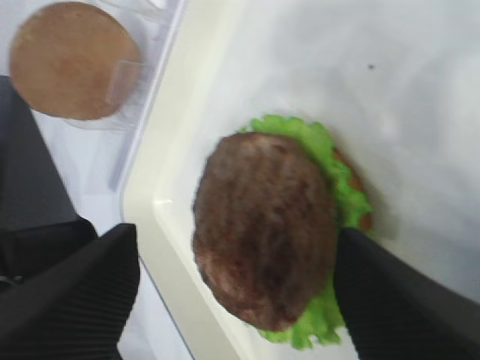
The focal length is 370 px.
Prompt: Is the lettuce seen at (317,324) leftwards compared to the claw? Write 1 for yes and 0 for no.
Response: 0

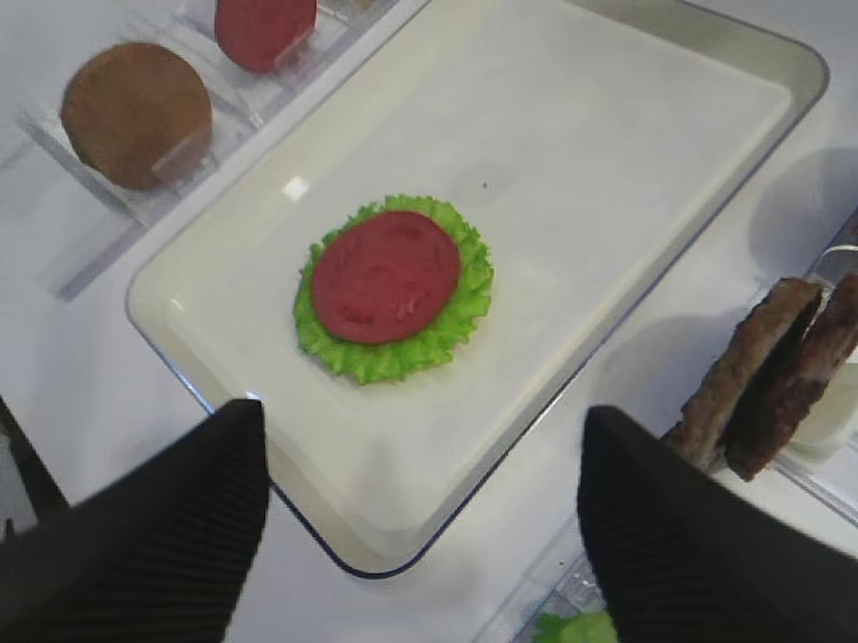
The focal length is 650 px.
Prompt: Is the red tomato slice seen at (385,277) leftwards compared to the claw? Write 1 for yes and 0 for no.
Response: 1

